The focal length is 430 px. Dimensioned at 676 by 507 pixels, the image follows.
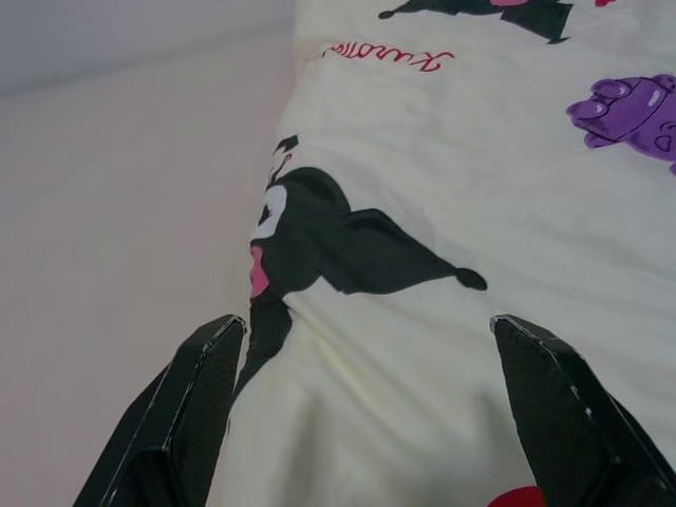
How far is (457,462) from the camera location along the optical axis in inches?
6.39

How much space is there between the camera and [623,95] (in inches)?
12.34

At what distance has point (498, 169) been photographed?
0.935ft

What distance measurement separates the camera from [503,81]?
0.365 metres

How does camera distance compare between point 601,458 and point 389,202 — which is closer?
point 601,458

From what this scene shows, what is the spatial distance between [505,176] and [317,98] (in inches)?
8.12

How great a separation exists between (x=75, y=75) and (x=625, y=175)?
3.067 feet

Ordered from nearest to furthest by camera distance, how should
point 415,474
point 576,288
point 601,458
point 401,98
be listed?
point 601,458
point 415,474
point 576,288
point 401,98

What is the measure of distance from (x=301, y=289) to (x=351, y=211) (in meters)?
0.069

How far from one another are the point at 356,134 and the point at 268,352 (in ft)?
0.657

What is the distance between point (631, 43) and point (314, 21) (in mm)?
366

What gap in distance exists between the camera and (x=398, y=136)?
0.336 metres

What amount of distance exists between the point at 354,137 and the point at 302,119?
66 mm

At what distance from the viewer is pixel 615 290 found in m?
0.209

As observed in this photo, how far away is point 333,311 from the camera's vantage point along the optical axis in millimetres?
227

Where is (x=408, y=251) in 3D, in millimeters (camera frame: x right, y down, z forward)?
(40, -2, 249)

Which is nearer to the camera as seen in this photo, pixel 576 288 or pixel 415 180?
pixel 576 288

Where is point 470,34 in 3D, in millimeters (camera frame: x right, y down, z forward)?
(137, -230, 443)

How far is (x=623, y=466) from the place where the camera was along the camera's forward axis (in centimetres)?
6.5

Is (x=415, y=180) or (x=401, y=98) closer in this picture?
(x=415, y=180)

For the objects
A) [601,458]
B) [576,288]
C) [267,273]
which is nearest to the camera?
[601,458]

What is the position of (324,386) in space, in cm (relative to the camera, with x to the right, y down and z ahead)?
(-0.7, 6.0, 19.6)

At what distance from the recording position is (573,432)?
2.98 inches
